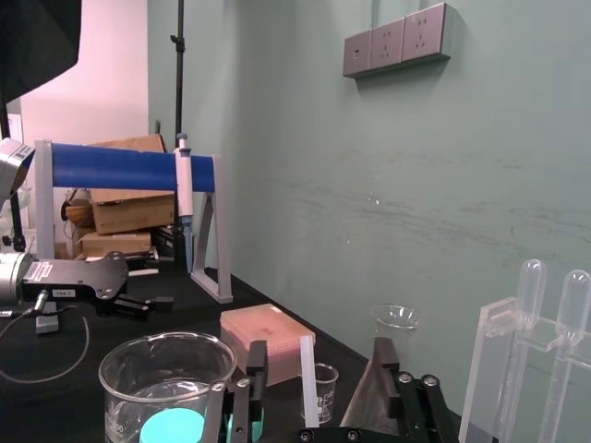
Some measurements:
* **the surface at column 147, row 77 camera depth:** 2.40 m
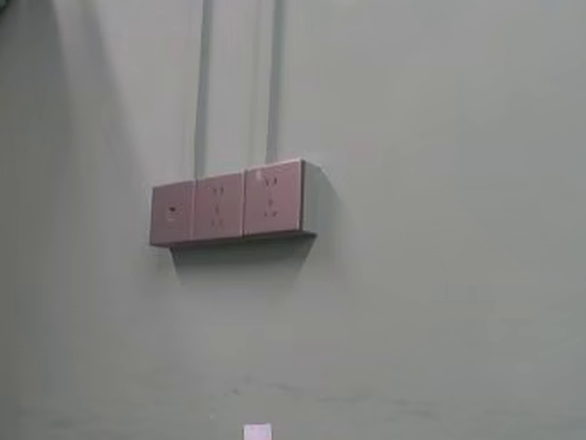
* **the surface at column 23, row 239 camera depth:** 1.21 m
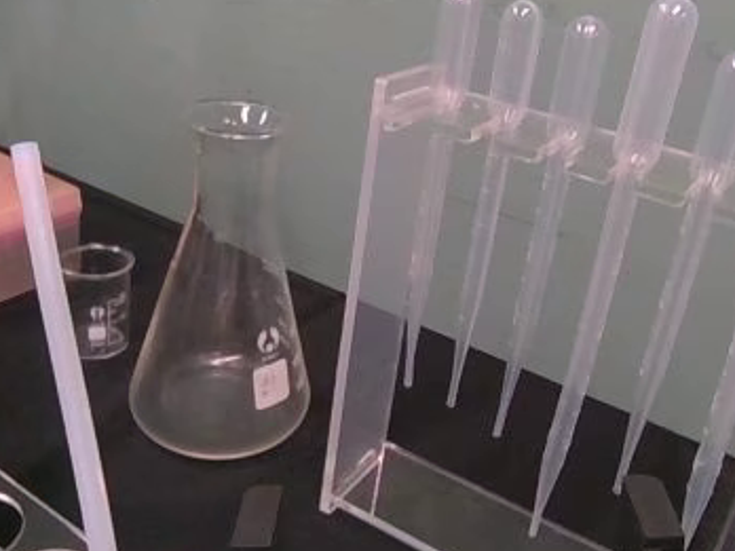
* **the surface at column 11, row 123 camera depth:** 1.12 m
